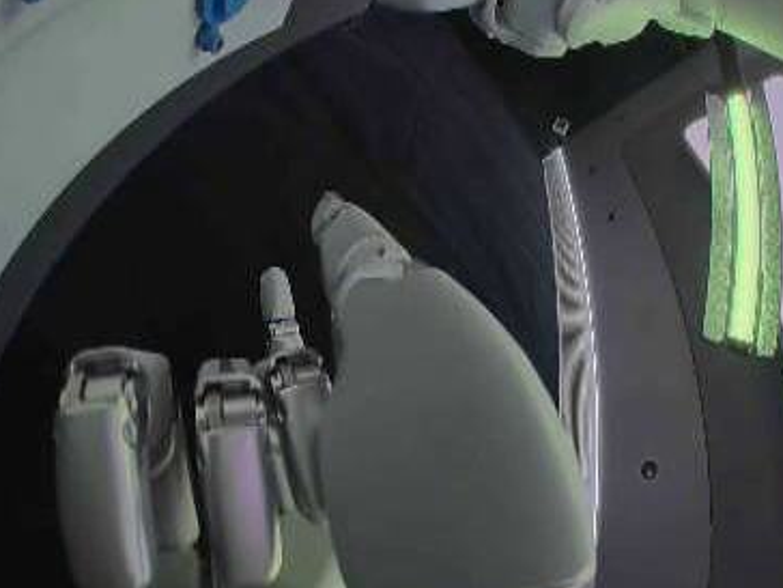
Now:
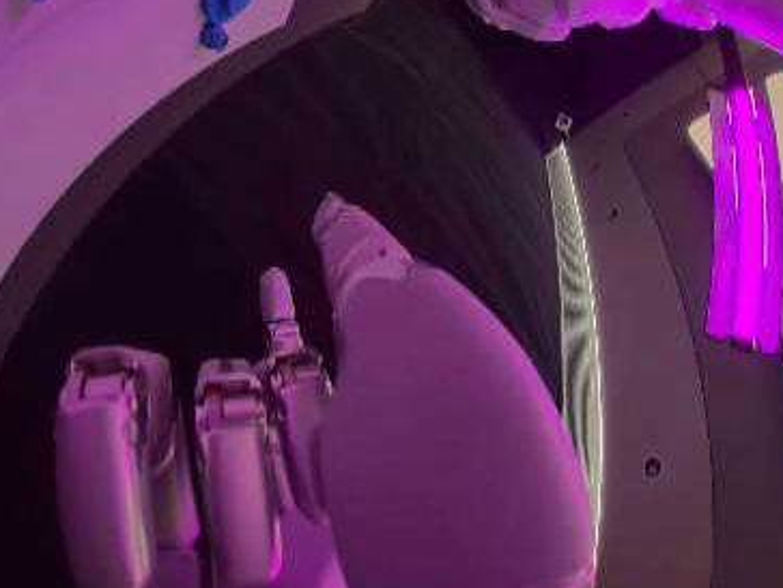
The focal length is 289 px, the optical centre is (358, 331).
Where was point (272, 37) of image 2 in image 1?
[269, 39]
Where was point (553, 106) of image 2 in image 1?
[551, 110]
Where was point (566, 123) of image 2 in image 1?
[563, 127]
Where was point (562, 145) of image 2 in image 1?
[559, 148]
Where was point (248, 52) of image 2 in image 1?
[245, 54]
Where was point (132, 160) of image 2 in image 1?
[128, 162]
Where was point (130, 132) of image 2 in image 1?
[126, 134]
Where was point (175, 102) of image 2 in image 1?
[171, 104]
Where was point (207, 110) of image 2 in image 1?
[204, 112]
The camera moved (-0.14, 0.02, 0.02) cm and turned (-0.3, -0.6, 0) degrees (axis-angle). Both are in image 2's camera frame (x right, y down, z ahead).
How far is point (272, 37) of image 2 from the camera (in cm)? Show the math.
Match in image 1: (269, 39)
Lens distortion: too large to triangulate
Depth by eye ≈ 32.1 cm
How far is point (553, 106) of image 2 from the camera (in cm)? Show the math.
Match in image 1: (551, 110)
Lens distortion: too large to triangulate
Depth by eye ≈ 205.9 cm
